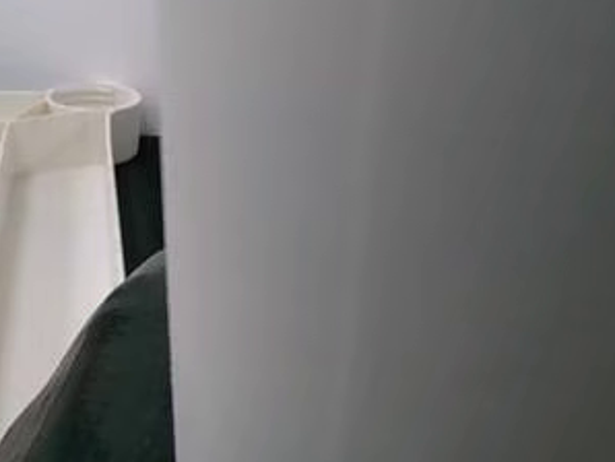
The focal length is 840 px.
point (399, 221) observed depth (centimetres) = 5.1
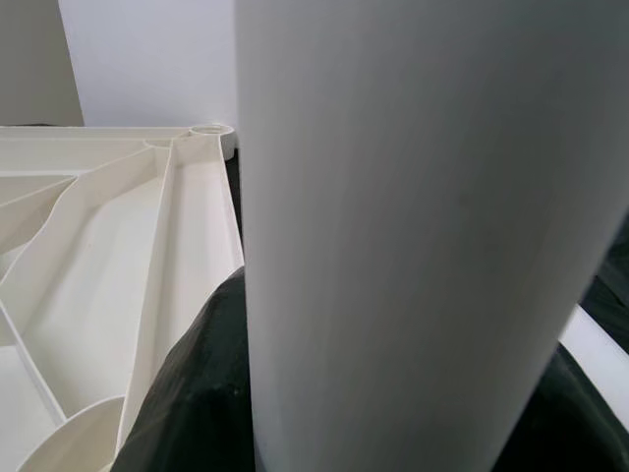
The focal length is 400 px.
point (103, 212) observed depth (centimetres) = 33.0
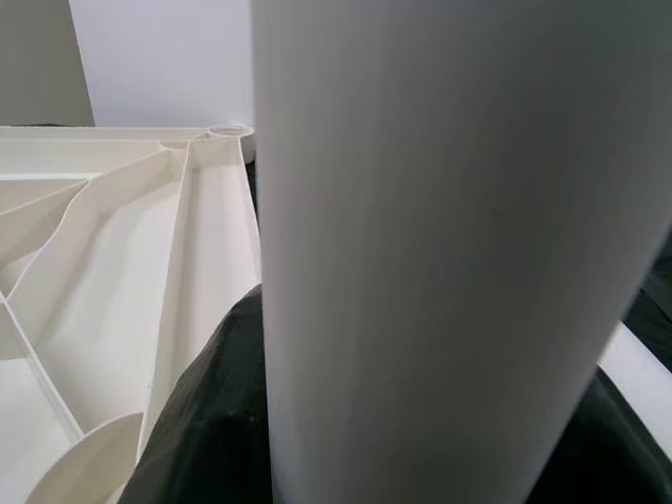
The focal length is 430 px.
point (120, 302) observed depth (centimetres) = 23.8
